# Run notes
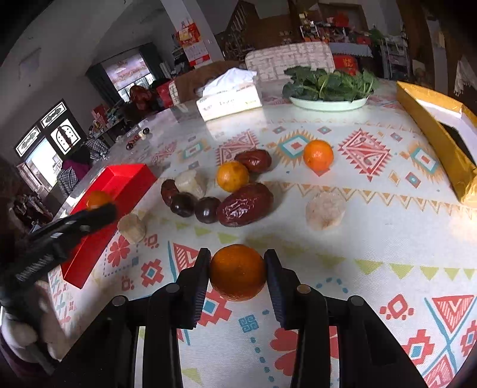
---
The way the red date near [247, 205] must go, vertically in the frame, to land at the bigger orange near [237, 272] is down.
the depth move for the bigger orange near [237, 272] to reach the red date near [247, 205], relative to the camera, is farther
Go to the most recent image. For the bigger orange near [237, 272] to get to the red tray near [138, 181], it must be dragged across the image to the left.
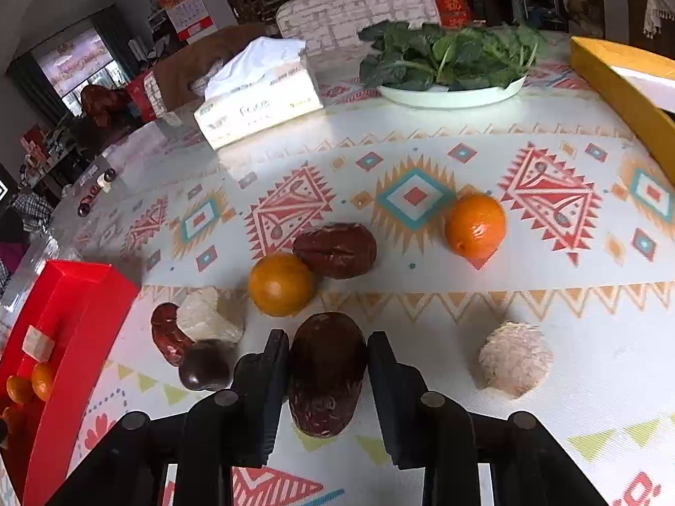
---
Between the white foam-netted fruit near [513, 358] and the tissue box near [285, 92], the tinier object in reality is the white foam-netted fruit.
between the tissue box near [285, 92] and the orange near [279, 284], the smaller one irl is the orange.
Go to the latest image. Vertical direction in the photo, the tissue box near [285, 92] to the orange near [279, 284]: down.
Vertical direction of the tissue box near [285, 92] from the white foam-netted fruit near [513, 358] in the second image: up
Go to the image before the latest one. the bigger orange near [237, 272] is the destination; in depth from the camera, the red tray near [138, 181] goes closer
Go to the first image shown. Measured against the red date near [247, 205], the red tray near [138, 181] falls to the left in the image.
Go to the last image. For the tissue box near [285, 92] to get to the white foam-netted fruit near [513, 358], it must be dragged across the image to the right.
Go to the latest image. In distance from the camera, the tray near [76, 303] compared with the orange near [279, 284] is farther.
